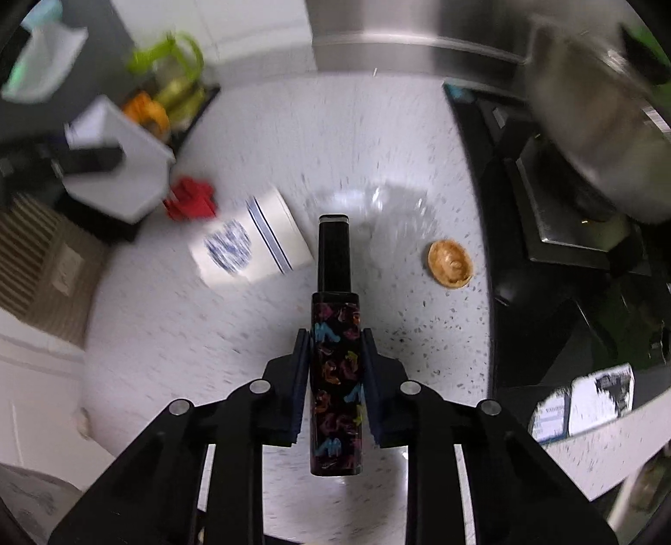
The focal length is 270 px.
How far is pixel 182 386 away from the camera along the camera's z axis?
0.182m

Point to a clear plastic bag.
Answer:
(393,208)

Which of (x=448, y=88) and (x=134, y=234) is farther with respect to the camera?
(x=448, y=88)

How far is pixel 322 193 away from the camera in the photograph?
0.234 meters

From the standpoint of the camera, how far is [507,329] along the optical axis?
16.5 centimetres

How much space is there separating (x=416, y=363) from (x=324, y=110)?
0.950ft

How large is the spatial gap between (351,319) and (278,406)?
0.054 m

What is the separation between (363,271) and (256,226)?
0.087m

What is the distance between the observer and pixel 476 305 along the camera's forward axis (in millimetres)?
180

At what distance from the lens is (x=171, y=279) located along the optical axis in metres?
0.221

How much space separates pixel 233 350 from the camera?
0.190m

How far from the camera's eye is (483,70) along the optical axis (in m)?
0.260

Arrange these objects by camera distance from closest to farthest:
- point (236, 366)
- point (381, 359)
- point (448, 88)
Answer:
point (381, 359)
point (236, 366)
point (448, 88)

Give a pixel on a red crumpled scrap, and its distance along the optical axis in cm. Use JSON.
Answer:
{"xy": [189, 199], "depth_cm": 21.6}

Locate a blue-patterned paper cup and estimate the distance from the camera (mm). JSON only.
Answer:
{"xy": [245, 252], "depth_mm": 195}

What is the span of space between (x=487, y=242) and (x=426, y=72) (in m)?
0.287

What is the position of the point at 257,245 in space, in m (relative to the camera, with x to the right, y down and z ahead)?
(-0.058, -0.021, 0.195)

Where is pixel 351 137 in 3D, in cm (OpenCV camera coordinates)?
(1.8, -14.3, 25.7)

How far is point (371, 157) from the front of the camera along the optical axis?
244 millimetres

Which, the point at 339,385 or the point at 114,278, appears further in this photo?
the point at 114,278
